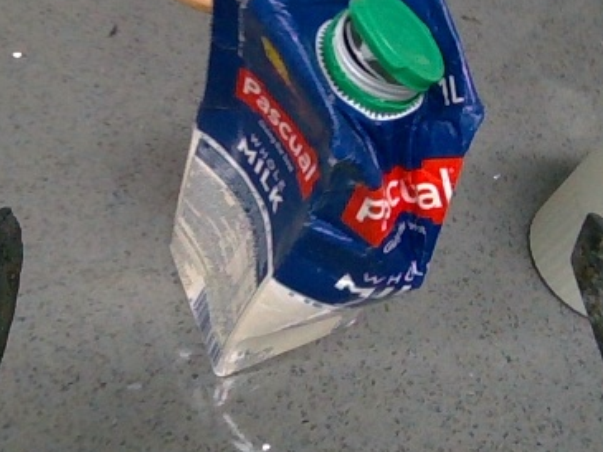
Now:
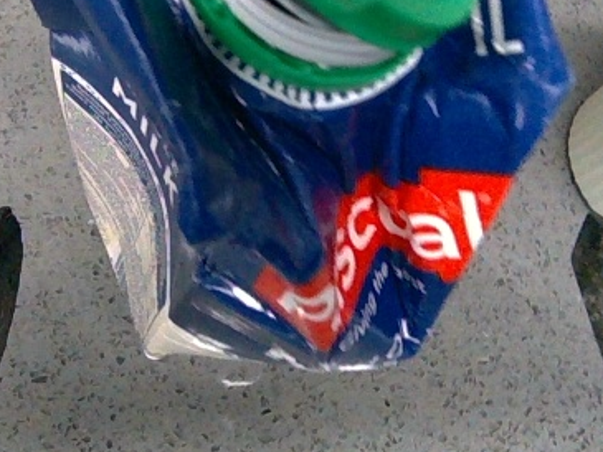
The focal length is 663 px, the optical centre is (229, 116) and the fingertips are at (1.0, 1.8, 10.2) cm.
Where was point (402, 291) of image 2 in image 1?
[413, 238]
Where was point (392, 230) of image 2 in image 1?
[407, 200]
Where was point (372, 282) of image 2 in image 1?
[398, 227]
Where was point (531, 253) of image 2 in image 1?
[503, 316]
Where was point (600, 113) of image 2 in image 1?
[548, 213]
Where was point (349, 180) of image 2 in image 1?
[389, 164]
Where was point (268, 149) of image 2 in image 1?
[358, 136]
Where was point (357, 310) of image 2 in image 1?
[392, 233]
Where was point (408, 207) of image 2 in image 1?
[416, 180]
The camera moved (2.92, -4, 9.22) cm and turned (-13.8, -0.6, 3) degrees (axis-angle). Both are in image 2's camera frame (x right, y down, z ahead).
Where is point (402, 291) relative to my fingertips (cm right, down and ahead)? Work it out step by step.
Match in image 1: (413, 238)
Lens distortion: small
With the camera's turn undone = (413, 238) rotated by (13.8, 0.6, -3) degrees = (420, 67)
Parallax in y = 67 - 291 = -224 px
Pixels from centre = 67 - 116 = -49 px
Depth = (focal length × move down - pixels from centre × move ahead) / parallax = (663 × (-4) - (-49) × 9.22) / (-224) = (-2652 - (-451.78)) / (-224) = -2200.22 / (-224) = 9.8 cm
Right of the camera = (x - centre x) × depth / focal length = (402 - 229) × 9.8 / 663 = 2.6 cm
Down from the camera = (y - centre y) × depth / focal length = (291 - 116) × 9.8 / 663 = 2.6 cm
From the fingertips = (right, down, depth) - fingertips = (2.6, 2.6, 9.8) - (1.0, 1.8, 10.2) = (1.6, 0.8, -0.4) cm
Between the fingers? yes
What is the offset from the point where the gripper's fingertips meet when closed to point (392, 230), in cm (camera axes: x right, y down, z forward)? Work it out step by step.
Match in image 1: (407, 200)
Lens distortion: small
With the camera's turn undone = (407, 200) rotated by (13.8, 0.6, -3) degrees = (415, 30)
Parallax in y = 30 - 230 = -200 px
Pixels from centre = 30 - 116 = -86 px
Depth = (focal length × move down - pixels from centre × move ahead) / parallax = (663 × (-4) - (-86) × 9.22) / (-200) = (-2652 - (-792.92)) / (-200) = -1859.08 / (-200) = 9.3 cm
Right of the camera = (x - centre x) × depth / focal length = (392 - 229) × 9.3 / 663 = 2.3 cm
Down from the camera = (y - centre y) × depth / focal length = (230 - 116) × 9.3 / 663 = 1.6 cm
From the fingertips = (right, down, depth) - fingertips = (2.3, 1.6, 9.3) - (1.0, 1.8, 10.2) = (1.3, -0.2, -0.9) cm
Between the fingers? yes
